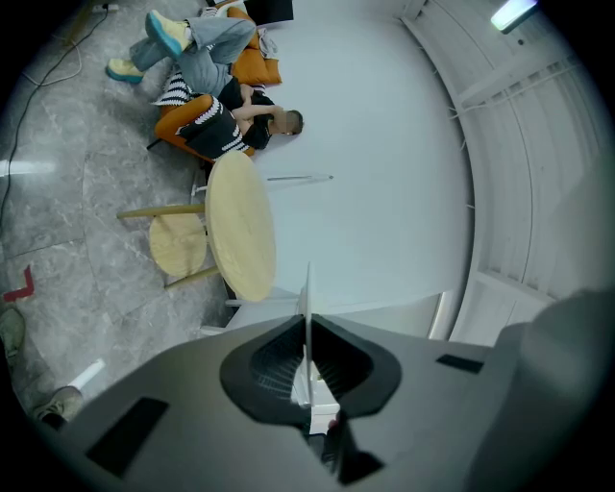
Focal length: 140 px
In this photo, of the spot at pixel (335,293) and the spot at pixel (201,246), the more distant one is the spot at pixel (335,293).
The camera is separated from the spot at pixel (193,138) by 536 mm.
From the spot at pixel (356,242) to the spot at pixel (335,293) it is 483 mm.
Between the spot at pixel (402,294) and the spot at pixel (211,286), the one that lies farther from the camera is the spot at pixel (402,294).
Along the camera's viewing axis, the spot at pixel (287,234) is 1145 mm out.
